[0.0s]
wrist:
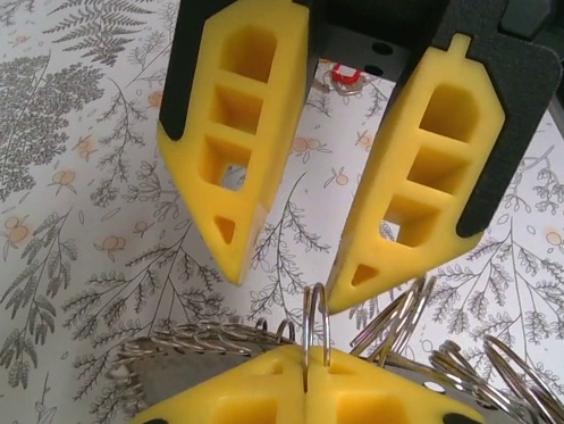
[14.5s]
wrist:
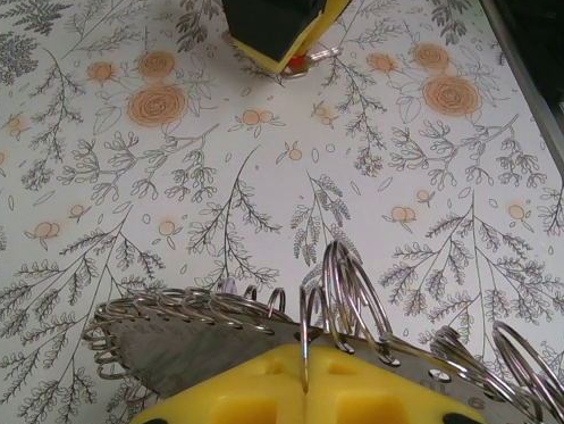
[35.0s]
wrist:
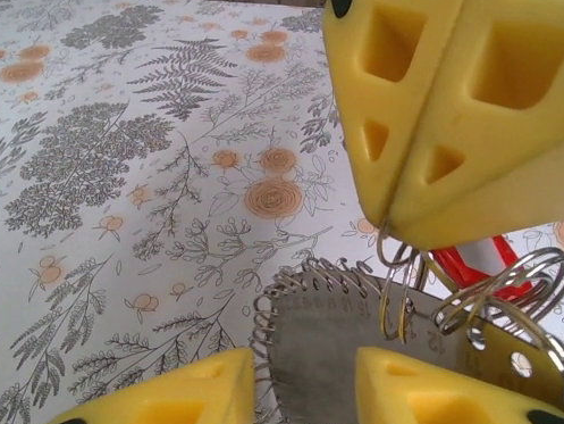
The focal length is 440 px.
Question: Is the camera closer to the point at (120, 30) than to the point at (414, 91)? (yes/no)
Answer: no

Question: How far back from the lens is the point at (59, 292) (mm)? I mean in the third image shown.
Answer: 251

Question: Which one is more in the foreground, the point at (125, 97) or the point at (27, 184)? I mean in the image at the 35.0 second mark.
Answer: point at (27, 184)

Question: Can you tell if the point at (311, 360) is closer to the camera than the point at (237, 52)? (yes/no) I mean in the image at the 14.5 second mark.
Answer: yes

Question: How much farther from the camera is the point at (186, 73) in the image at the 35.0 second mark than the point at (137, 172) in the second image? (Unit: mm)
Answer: 154

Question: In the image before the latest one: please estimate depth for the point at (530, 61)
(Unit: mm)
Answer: 313

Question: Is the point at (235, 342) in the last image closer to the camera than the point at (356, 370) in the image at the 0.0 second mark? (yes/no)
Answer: no

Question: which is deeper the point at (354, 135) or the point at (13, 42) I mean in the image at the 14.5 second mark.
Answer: point at (13, 42)

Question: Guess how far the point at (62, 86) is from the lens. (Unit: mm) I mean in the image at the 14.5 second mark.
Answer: 311

